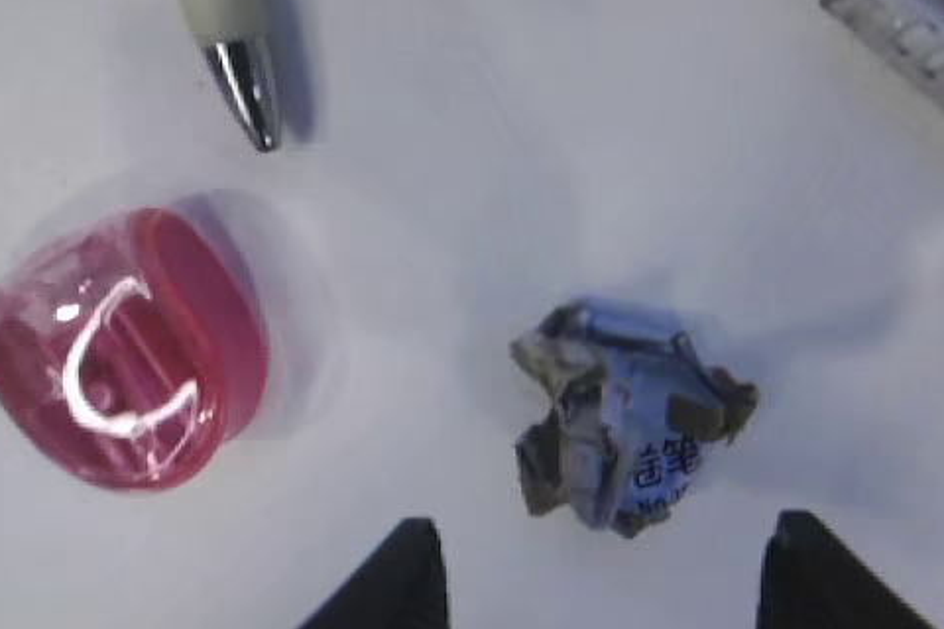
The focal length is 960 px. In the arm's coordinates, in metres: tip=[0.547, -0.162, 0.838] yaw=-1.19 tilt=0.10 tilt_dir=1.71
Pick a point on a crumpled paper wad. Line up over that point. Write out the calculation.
Crumpled paper wad: at (626, 417)
Going straight down, the gripper lands at: (606, 465)
Offset right in the image ~ 0.003 m
Offset up in the image ~ 0.004 m
Image right, in the arm's axes = (cos(yaw), sin(yaw)) = (cos(-1.19), sin(-1.19)) = (0.372, -0.928)
Image up, in the arm's axes = (-sin(yaw), cos(yaw)) = (0.928, 0.372)
Move = offset right * image right + offset up * image up = 0.003 * (0.372, -0.928) + 0.004 * (0.928, 0.372) = (0.005, -0.001) m
Goal = tip + move = (0.547, -0.162) + (0.005, -0.001) = (0.552, -0.163) m
Length of the move = sqrt(0.005**2 + (-0.001)**2) = 0.005 m
Lined up before moving (within 0.02 m)? 0.005 < 0.02, so yes
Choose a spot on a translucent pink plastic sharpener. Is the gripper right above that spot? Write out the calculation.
Translucent pink plastic sharpener: at (120, 368)
Going straight down, the gripper lands at: (606, 465)
Offset right in the image ~ -0.077 m
Offset up in the image ~ 0.008 m
Image right, in the arm's axes = (cos(yaw), sin(yaw)) = (cos(-1.19), sin(-1.19)) = (0.372, -0.928)
Image up, in the arm's axes = (-sin(yaw), cos(yaw)) = (0.928, 0.372)
Move = offset right * image right + offset up * image up = -0.077 * (0.372, -0.928) + 0.008 * (0.928, 0.372) = (-0.021, 0.074) m
Goal = tip + move = (0.547, -0.162) + (-0.021, 0.074) = (0.526, -0.088) m
Length of the move = sqrt((-0.021)**2 + 0.074**2) = 0.077 m
Lined up (within 0.02 m)? 0.077 >= 0.02, so no
